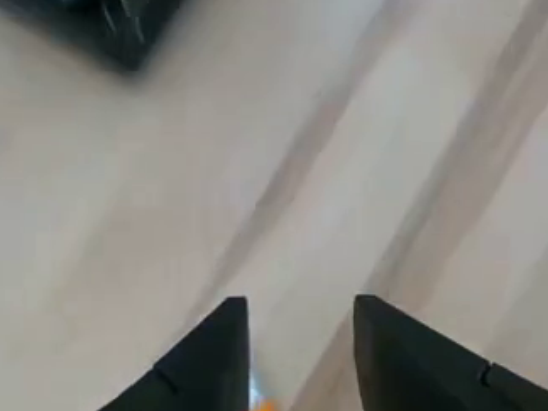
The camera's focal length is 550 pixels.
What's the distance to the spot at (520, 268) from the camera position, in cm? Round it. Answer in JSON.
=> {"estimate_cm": 20}
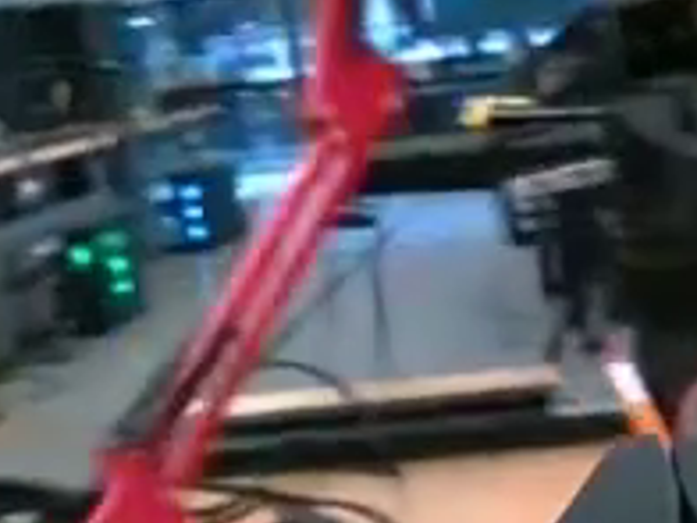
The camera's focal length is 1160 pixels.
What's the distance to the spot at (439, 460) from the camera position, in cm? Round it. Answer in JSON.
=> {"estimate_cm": 73}
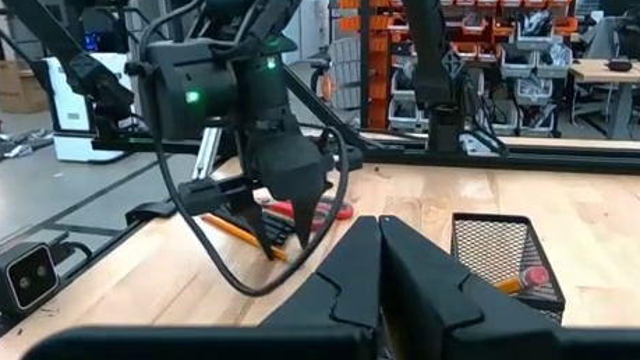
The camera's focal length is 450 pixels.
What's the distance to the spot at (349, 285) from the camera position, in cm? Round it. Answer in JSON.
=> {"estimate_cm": 7}
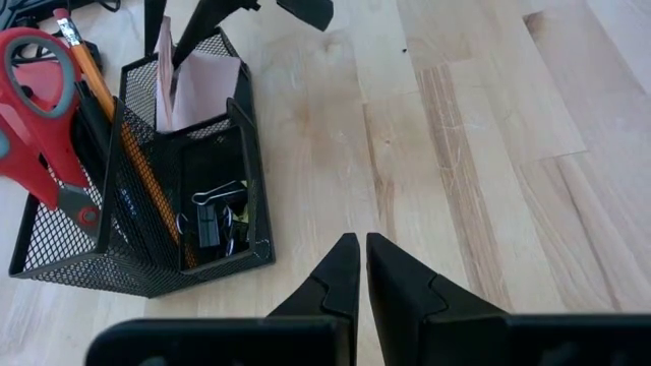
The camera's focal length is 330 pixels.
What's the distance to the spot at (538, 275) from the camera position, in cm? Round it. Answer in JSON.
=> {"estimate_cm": 19}
